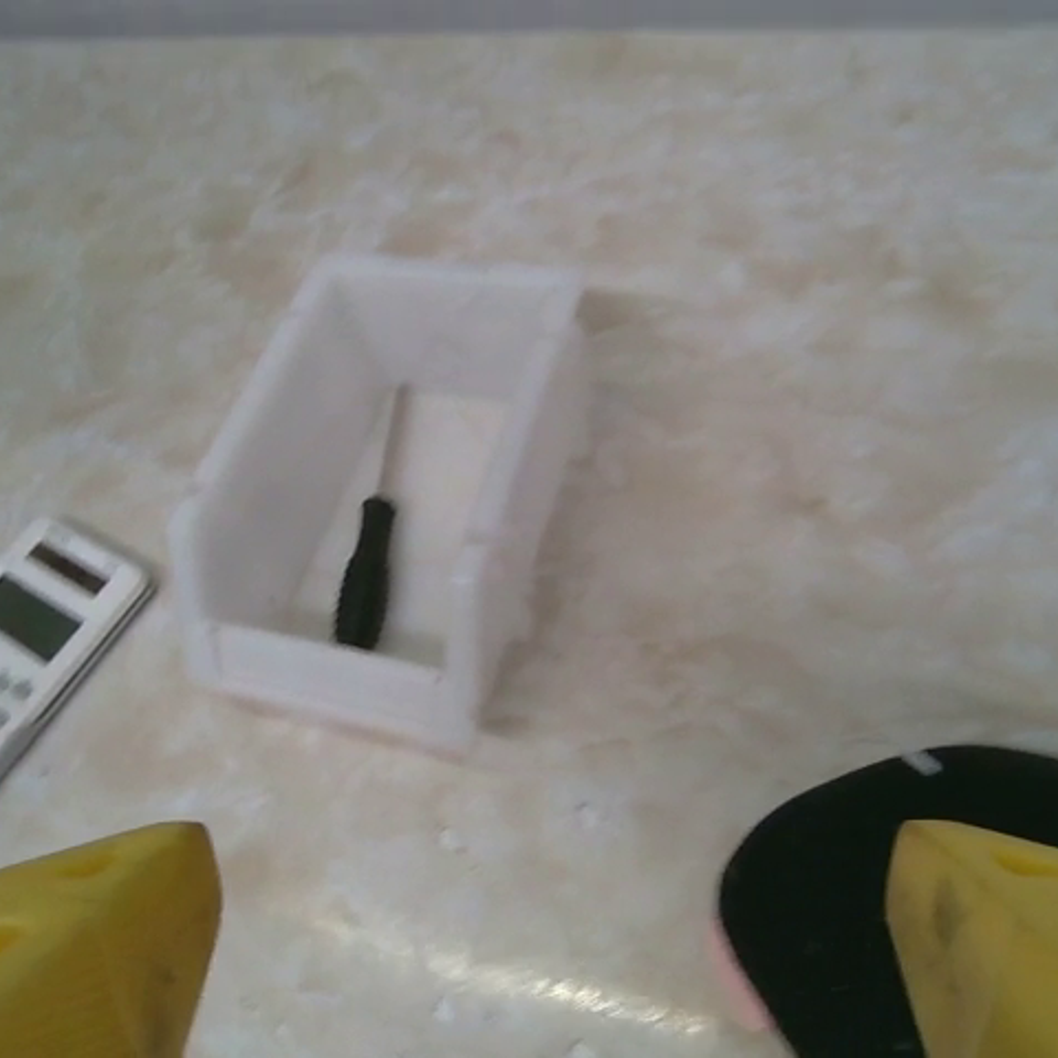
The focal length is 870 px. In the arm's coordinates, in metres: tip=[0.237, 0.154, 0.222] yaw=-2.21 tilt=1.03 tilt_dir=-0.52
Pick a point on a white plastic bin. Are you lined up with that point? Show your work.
White plastic bin: pixel (530, 472)
Where the gripper would land, going straight down: (679, 1013)
Gap right in the image ≈ -0.036 m
Gap up in the image ≈ 0.171 m
Image right, in the arm's axes = (cos(yaw), sin(yaw)) = (cos(-2.21), sin(-2.21)) = (-0.597, -0.803)
Image up, in the arm's axes = (-sin(yaw), cos(yaw)) = (0.803, -0.597)
Move = gap right × image right + gap up × image up = -0.036 × (-0.597, -0.803) + 0.171 × (0.803, -0.597) = (0.159, -0.073) m
Goal = tip + move = (0.237, 0.154) + (0.159, -0.073) = (0.396, 0.081) m
Length of the move = √(0.159² + (-0.073)²) = 0.175 m
Lined up (within 0.02 m)? 0.175 ≥ 0.02, so no
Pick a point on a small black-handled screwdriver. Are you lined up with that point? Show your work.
Small black-handled screwdriver: pixel (366, 569)
Where the gripper would land, going straight down: (679, 1013)
Gap right in the image ≈ -0.114 m
Gap up in the image ≈ 0.163 m
Image right, in the arm's axes = (cos(yaw), sin(yaw)) = (cos(-2.21), sin(-2.21)) = (-0.597, -0.803)
Image up, in the arm's axes = (-sin(yaw), cos(yaw)) = (0.803, -0.597)
Move = gap right × image right + gap up × image up = -0.114 × (-0.597, -0.803) + 0.163 × (0.803, -0.597) = (0.199, -0.006) m
Goal = tip + move = (0.237, 0.154) + (0.199, -0.006) = (0.436, 0.148) m
Length of the move = √(0.199² + (-0.006)²) = 0.199 m
Lined up (within 0.02 m)? 0.199 ≥ 0.02, so no
